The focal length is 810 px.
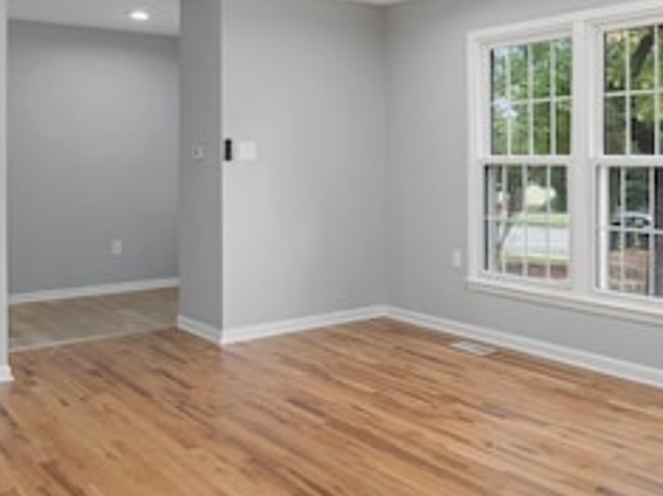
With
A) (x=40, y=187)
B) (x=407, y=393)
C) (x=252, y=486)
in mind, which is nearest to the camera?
(x=252, y=486)

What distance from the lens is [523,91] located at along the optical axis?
538 centimetres

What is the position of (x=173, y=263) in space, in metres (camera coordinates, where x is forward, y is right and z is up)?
(8.72, -1.51, -0.11)

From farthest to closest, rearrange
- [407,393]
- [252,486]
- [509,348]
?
1. [509,348]
2. [407,393]
3. [252,486]

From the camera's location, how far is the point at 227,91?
5.81 m

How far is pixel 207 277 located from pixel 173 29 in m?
3.14

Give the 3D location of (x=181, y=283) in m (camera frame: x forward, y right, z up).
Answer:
(6.61, -1.08, -0.23)

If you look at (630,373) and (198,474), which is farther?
(630,373)

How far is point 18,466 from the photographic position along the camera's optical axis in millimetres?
3842

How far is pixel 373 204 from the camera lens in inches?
258

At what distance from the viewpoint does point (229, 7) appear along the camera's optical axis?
574cm

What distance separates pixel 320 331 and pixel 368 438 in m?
2.36

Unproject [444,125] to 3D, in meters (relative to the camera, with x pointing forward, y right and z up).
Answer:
(5.92, 0.86, 0.92)

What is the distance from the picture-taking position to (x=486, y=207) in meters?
5.71

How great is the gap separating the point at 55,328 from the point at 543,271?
3.77 metres

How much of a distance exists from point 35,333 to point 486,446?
4.06m

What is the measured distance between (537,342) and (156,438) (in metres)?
2.43

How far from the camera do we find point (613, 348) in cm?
468

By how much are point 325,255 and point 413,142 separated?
3.60ft

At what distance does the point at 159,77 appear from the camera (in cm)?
838

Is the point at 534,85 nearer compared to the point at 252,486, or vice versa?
the point at 252,486

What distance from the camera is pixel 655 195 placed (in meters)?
4.46

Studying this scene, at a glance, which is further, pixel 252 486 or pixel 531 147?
pixel 531 147
